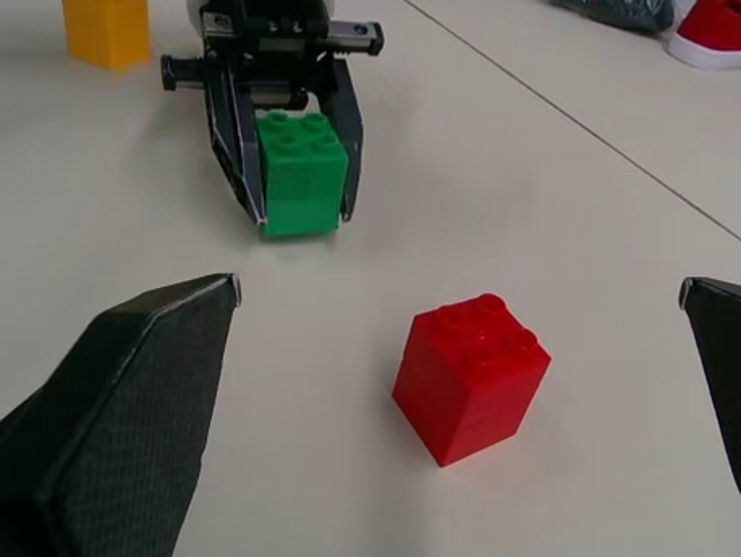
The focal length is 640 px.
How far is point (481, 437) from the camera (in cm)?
19.3
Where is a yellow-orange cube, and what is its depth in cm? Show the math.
Location: (104, 20)
Edge pixels: (66, 28), (149, 18)
Size in pixels = √((149 - 66)² + (28 - 18)²) = 84 px
Physical size ≈ 4.2 cm
Distance = focal length · physical size / size in pixels = 640 · 4.2 / 84 = 32.0 cm
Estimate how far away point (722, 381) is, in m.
0.088
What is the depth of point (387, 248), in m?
0.272
